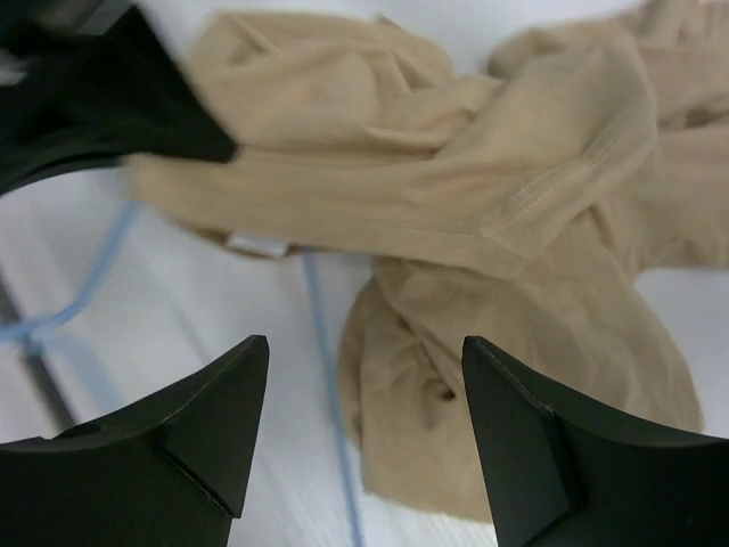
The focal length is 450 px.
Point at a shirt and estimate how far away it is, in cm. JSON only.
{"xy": [456, 194], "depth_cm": 23.2}
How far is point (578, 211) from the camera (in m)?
0.243
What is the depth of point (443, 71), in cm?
27.3
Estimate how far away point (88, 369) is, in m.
0.299
